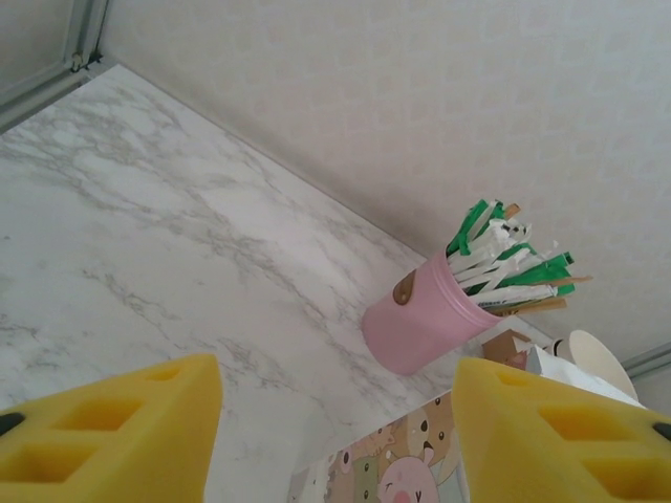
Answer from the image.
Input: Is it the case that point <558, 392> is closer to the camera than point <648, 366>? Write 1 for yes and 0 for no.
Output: 1
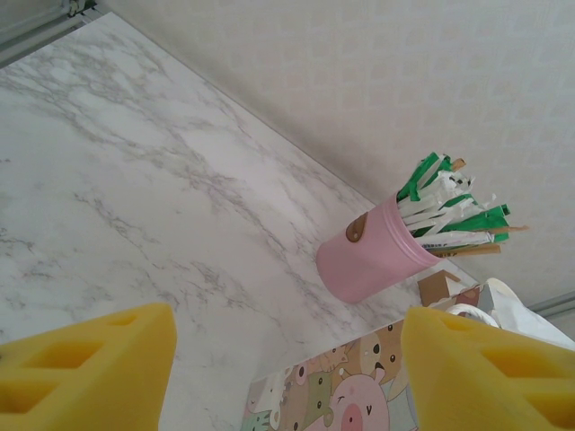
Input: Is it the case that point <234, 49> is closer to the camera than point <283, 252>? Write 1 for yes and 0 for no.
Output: 0
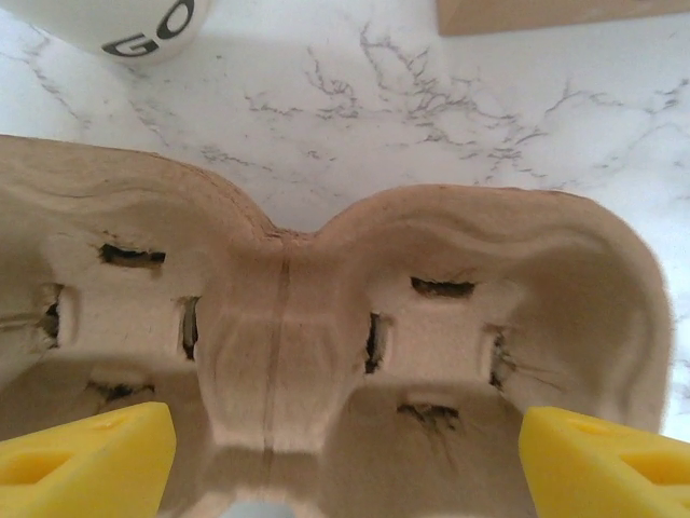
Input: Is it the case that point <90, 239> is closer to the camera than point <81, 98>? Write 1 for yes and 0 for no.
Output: 1
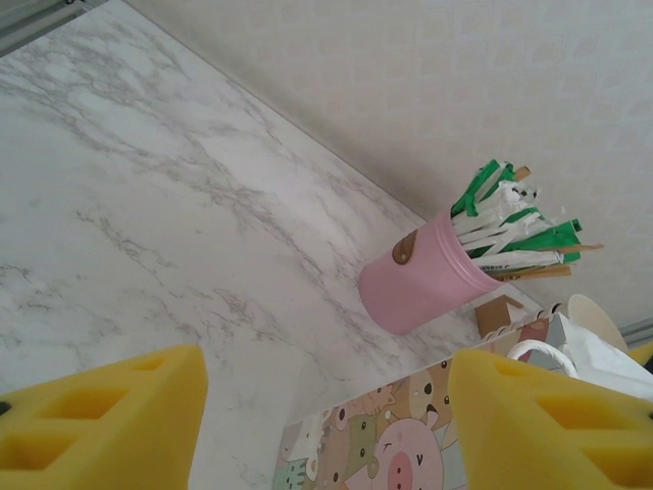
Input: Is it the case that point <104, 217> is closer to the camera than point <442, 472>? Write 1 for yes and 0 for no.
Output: 0
